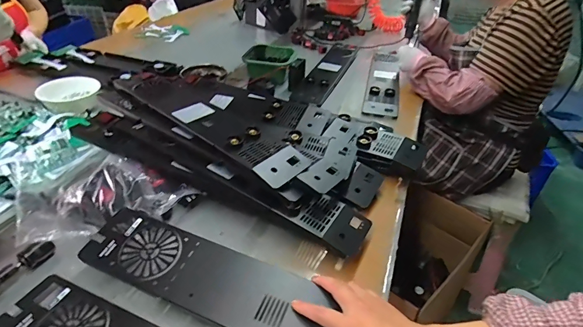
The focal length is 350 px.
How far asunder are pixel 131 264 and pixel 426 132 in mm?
903

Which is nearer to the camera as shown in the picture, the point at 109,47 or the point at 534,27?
the point at 534,27

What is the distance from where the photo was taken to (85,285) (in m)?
0.494

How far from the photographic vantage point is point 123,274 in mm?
471

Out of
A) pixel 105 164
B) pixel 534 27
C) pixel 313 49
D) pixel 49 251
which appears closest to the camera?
pixel 49 251

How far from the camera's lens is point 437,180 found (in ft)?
3.446

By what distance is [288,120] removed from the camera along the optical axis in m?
0.783

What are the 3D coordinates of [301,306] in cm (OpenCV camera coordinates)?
(1.2, 17.6, 43.1)

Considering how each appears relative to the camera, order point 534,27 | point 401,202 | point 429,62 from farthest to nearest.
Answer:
1. point 429,62
2. point 534,27
3. point 401,202

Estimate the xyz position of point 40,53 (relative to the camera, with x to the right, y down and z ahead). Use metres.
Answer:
(-0.825, -0.361, 1.152)

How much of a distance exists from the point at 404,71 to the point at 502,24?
1.060ft

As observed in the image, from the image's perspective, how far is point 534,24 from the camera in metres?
0.798

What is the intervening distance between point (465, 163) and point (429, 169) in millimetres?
100

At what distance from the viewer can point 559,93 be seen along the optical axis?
2215 mm

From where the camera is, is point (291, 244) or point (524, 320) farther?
point (291, 244)

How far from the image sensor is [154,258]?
488 millimetres

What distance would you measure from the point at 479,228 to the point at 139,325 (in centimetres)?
100.3

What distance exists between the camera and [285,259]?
1.918 feet

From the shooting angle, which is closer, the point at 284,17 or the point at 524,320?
the point at 524,320

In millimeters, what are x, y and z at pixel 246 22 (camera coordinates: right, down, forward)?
(-210, -662, 1649)

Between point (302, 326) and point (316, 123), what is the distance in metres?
0.440

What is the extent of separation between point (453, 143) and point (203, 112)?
0.730 metres

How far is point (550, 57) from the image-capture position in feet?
2.708
